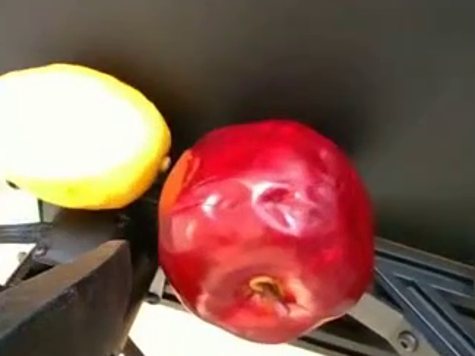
Question: Suppose each object is pasted where the other one was. Is the dark red apple seen at column 266, row 229 now to the left or right of the lemon seen at column 69, row 134?
Answer: Left

Question: Split the photo with one vertical cut so the dark red apple seen at column 266, row 229 and the lemon seen at column 69, row 134 land in different parts: is the dark red apple seen at column 266, row 229 in the left or right part?
Answer: Right

Question: Scanning the photo bottom row first and moving up, which gets encountered earlier, the lemon seen at column 69, row 134 or the dark red apple seen at column 266, row 229?
Answer: The dark red apple

